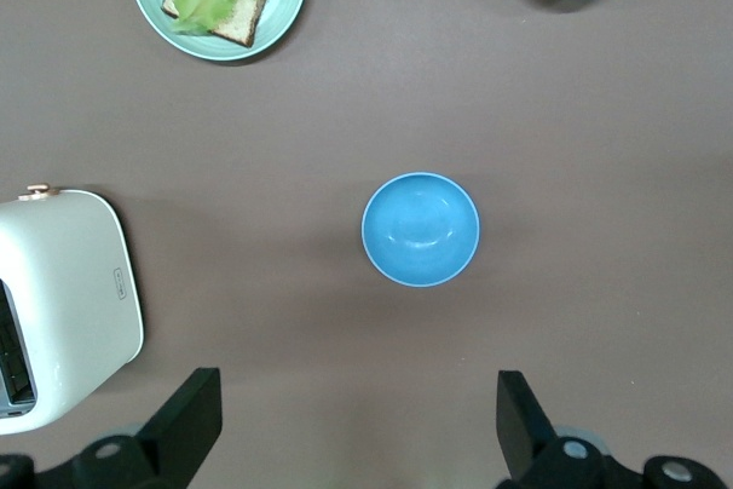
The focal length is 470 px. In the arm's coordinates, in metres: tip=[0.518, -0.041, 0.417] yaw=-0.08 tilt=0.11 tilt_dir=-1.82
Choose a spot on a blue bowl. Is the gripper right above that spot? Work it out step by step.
Blue bowl: pixel (420, 229)
Where the gripper would land: (388, 191)
Gap right in the image ≈ 0.037 m
Gap up in the image ≈ -0.050 m
Image right, in the arm's axes = (cos(yaw), sin(yaw)) = (cos(-0.08), sin(-0.08)) = (0.997, -0.080)
Image up, in the arm's axes = (-sin(yaw), cos(yaw)) = (0.080, 0.997)
Move = gap right · image right + gap up · image up = 0.037 · (0.997, -0.080) + (-0.050) · (0.080, 0.997) = (0.033, -0.053) m
New position = tip + move = (0.518, -0.041) + (0.033, -0.053) = (0.551, -0.094) m
Distance to move = √(0.033² + (-0.053)²) = 0.062 m
Lined up (within 0.02 m)? 0.062 ≥ 0.02, so no
